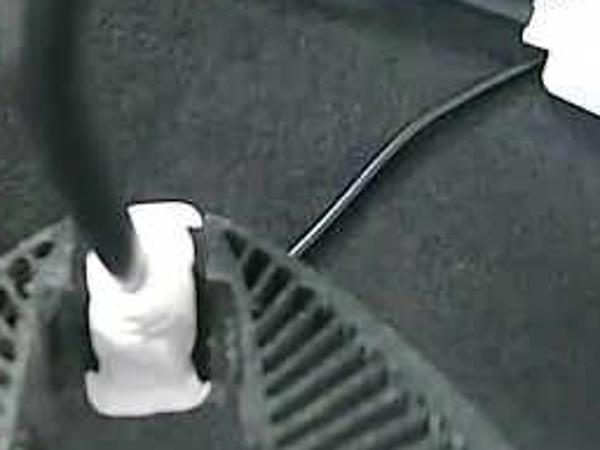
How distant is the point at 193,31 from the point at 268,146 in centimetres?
3.4

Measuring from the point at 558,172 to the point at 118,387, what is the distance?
0.451 ft

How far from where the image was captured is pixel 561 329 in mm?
230

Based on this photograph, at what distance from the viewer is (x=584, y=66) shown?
230mm

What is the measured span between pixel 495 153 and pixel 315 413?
0.496ft

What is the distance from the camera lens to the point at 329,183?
23.7cm

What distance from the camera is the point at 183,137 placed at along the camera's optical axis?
23.9cm

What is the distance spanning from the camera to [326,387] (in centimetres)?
10.4

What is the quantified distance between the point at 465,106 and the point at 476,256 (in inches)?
1.36

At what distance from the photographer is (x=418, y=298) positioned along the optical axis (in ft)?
0.76

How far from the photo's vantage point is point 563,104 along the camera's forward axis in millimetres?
243

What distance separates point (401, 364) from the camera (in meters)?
0.10

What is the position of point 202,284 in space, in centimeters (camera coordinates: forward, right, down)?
(12.7, -1.2, 0.7)

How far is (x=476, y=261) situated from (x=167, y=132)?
2.90 inches

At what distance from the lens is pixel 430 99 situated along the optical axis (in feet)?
0.80

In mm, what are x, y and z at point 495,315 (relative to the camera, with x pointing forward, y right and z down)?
(231, 41, 19)

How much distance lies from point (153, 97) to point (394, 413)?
155mm

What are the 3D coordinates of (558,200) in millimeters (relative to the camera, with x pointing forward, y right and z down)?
(237, 56, -6)
